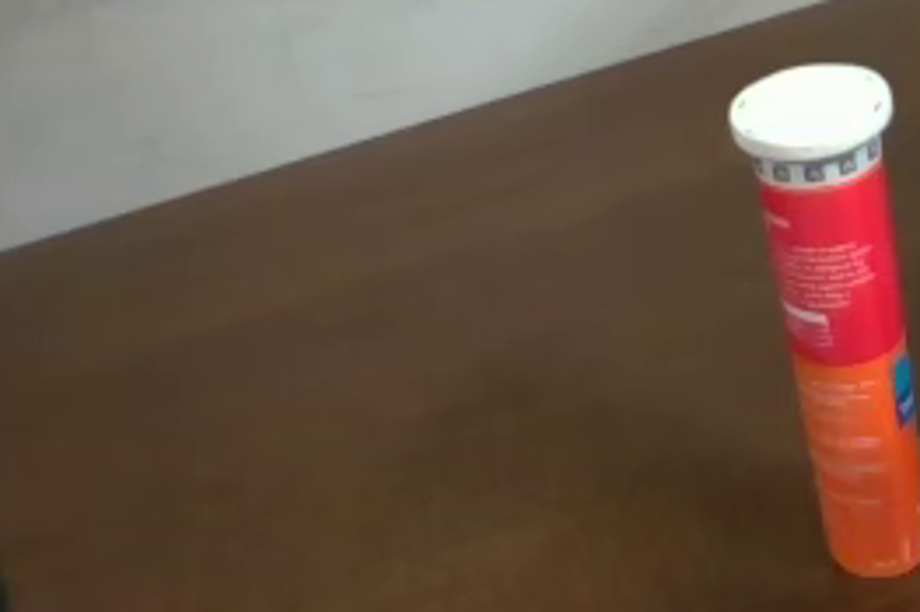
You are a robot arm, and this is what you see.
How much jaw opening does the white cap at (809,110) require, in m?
It's about 0.03m across.
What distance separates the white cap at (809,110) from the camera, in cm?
Approximately 24cm.
